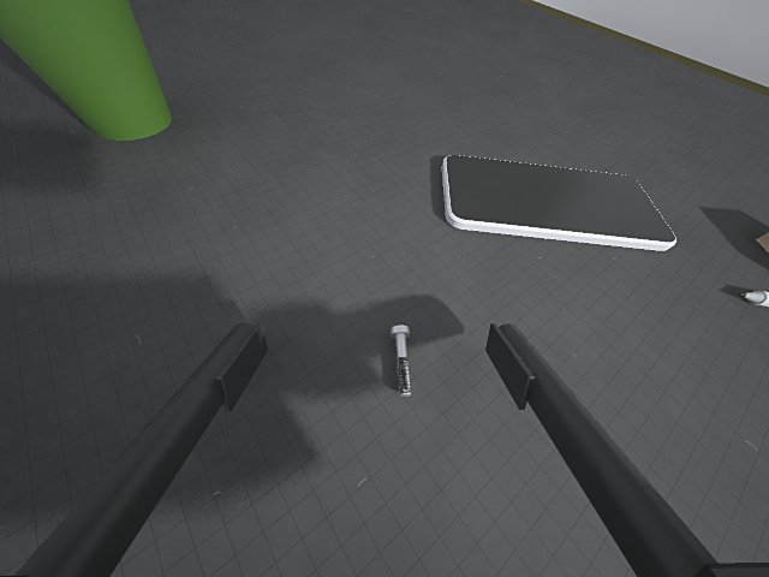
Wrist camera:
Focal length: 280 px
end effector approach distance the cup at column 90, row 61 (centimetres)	10.5
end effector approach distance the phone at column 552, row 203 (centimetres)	9.7
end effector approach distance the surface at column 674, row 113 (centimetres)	26.2
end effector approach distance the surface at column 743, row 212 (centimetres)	12.0
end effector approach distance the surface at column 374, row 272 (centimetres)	4.6
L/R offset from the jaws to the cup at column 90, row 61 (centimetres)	left by 17.1
